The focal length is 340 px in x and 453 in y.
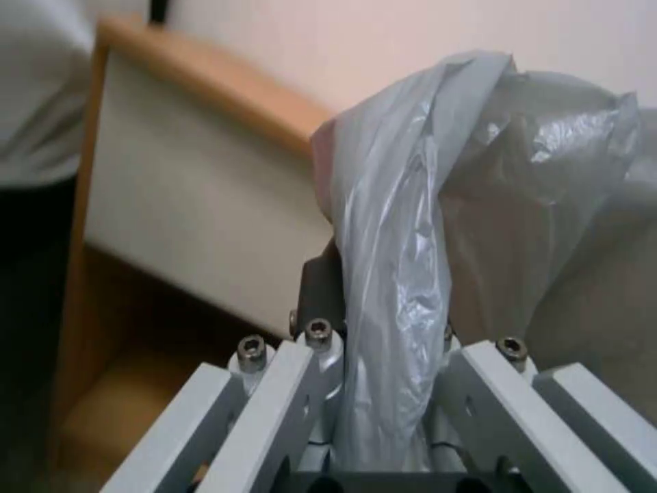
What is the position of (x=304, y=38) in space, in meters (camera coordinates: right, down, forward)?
(-0.043, -0.276, 0.591)

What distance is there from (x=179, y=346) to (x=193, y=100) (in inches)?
15.60

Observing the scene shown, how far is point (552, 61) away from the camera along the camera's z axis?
1.959 feet

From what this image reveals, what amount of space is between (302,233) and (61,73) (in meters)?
0.269

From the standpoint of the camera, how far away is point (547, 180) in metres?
0.123

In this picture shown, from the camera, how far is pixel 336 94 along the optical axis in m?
0.615

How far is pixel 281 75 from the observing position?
0.606 metres

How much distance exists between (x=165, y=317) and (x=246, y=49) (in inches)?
15.47

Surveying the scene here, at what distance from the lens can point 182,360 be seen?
0.565 m

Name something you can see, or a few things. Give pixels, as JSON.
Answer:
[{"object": "garbage bag", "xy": [393, 260]}]

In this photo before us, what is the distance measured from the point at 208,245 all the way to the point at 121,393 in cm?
28.0

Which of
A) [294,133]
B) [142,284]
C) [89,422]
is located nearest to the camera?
[294,133]

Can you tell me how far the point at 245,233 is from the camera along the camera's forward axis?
1.074ft

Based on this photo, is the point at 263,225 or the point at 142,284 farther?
the point at 142,284

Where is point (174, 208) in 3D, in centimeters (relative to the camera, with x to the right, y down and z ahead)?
(-14.8, -2.8, 32.1)

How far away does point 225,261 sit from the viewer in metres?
0.335

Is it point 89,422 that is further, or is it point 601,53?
point 601,53

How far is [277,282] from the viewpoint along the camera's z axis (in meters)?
0.342
